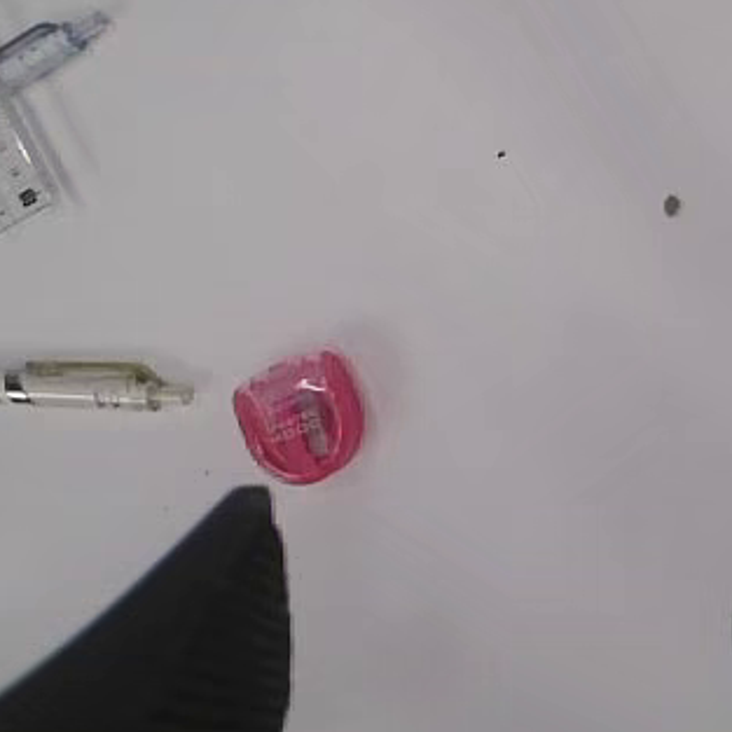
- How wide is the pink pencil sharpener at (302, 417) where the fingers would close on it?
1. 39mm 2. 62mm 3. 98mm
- 1
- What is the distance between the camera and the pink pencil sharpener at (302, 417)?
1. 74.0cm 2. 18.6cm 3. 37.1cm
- 3
